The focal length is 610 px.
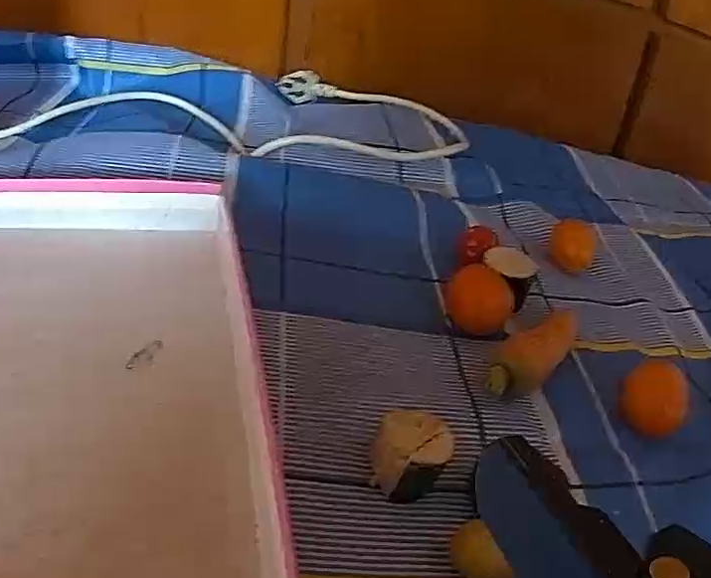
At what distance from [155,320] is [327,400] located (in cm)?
8.9

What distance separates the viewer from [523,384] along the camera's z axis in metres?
0.285

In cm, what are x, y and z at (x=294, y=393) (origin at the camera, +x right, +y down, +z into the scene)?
(-2.6, 4.6, 26.6)

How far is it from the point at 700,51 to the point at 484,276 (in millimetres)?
496

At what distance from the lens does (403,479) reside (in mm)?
225

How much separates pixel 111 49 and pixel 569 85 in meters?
0.460

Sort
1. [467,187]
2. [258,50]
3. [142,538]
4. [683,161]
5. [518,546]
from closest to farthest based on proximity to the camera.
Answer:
[518,546], [142,538], [467,187], [258,50], [683,161]

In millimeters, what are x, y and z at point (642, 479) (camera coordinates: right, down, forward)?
(143, 91, 264)

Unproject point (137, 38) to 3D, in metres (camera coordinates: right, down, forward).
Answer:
(-0.195, -0.235, 0.508)

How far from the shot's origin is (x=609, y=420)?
29.8cm

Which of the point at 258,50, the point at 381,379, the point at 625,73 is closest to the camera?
the point at 381,379

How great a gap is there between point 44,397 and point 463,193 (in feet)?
1.128

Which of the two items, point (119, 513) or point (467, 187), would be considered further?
point (467, 187)

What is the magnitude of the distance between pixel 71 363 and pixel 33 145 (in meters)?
0.206

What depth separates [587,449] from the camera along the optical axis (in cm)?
27.6

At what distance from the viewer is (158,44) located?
0.515 meters

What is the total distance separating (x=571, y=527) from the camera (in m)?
0.085

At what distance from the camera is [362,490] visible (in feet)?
0.760

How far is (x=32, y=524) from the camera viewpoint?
0.177m

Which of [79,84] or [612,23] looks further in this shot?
[612,23]

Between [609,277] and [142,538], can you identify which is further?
[609,277]

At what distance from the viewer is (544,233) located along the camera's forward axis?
0.443m

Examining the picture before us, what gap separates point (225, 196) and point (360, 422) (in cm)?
14.5
